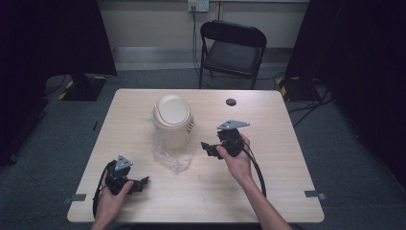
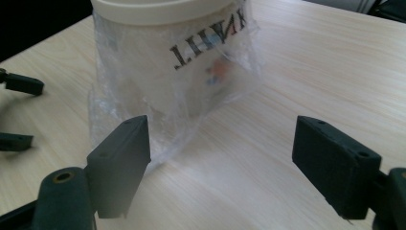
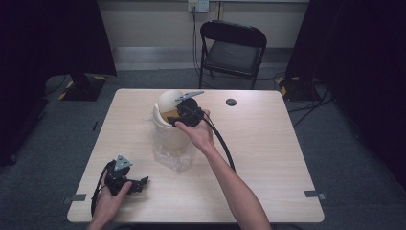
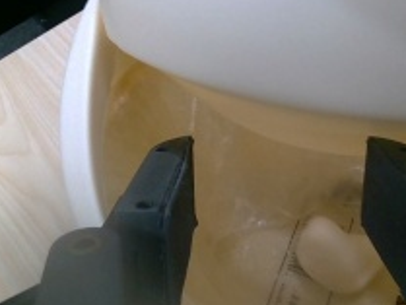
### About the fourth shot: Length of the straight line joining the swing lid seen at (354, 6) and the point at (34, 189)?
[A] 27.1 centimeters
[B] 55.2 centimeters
[A] 27.1 centimeters

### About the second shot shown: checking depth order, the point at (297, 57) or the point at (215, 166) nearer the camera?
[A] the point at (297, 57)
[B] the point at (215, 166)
[B] the point at (215, 166)

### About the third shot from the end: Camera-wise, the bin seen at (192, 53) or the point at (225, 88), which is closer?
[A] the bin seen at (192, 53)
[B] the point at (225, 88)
[A] the bin seen at (192, 53)

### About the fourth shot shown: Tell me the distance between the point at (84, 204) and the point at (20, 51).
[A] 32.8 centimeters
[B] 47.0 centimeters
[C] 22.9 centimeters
[A] 32.8 centimeters

